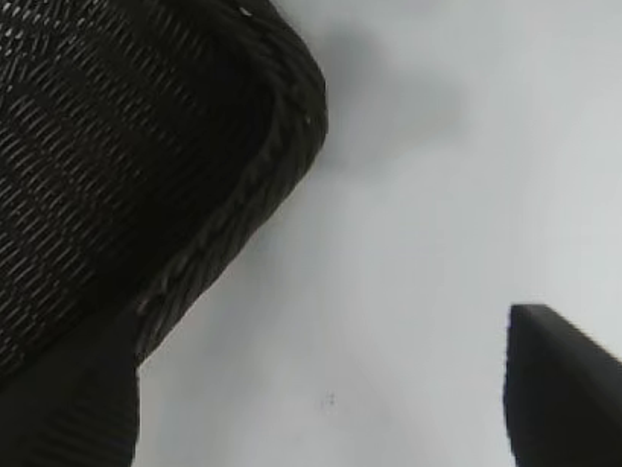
Tell me the distance between pixel [341, 181] and pixel [145, 151]. I need it in cm.
Answer:
9
I'd like the distance from the camera to pixel [425, 403]. I need it in cm.
Answer:
32
What distance separates pixel [286, 231] from the camera? I need it in cm.
Answer:
34
Estimate how far pixel [312, 47] lies from pixel [526, 233] in the physical scene. I need it in cm.
Answer:
12
How far into the scene is pixel [526, 233], counting from the camera? I need it in cm.
Answer:
31
Range to pixel [312, 47]? I need it in cm.
Answer:
33
depth from camera for pixel [341, 181]
I need it in cm.
Answer:
33
Pixel [373, 136] is how far from the camera? I need it in cm.
Answer:
33
